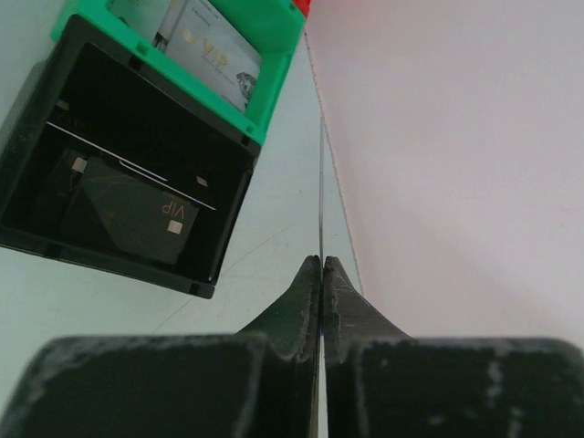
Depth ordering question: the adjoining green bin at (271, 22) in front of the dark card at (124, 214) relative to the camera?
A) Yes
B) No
B

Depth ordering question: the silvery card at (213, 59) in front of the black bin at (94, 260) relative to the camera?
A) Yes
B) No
B

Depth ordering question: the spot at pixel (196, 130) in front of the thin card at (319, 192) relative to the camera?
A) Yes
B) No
A

